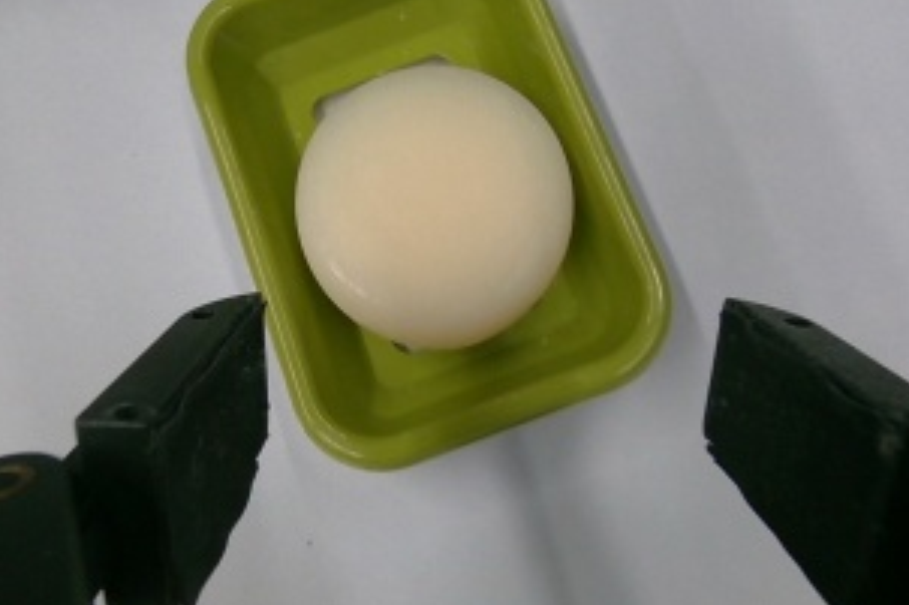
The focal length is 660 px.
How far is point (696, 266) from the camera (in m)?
0.188
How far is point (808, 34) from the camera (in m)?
0.195
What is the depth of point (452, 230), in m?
0.144
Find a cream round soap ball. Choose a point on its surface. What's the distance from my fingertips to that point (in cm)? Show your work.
Where the fingertips would meet: pixel (475, 323), depth ~ 11.2 cm
Cream round soap ball: pixel (434, 203), depth ~ 14.5 cm
Ahead = object depth - fingertip depth = 14.5 - 11.2 = 3.3 cm
Right of the fingertips ~ -0.6 cm
Down from the fingertips ~ -2.5 cm
Total distance = sqrt(ahead**2 + right**2 + down**2) = sqrt(3.3**2 + (-0.6)**2 + (-2.5)**2) = 4.2 cm
